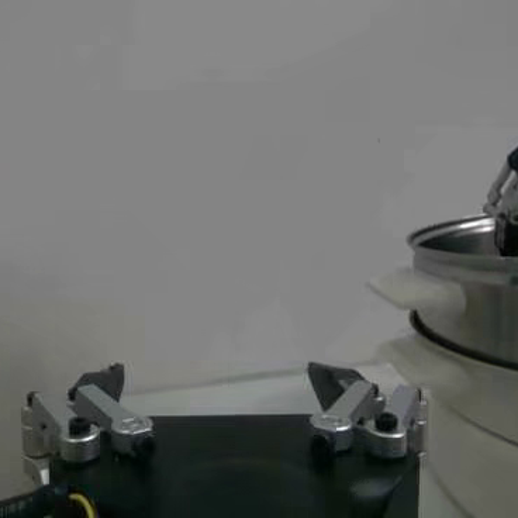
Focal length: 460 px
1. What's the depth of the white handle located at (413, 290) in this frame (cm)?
34 cm
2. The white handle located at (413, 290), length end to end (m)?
0.07 m
